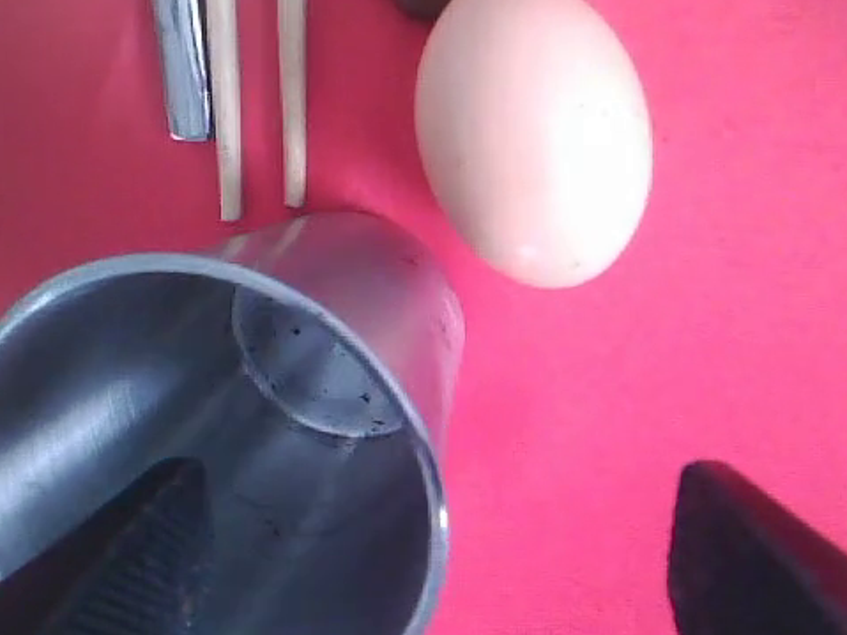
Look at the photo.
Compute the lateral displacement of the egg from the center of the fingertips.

Best guess: 1.4 centimeters to the right.

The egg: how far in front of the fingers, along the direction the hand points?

Around 4.5 centimeters to go.

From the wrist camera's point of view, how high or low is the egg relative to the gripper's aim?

The egg is 5.1 centimeters up.

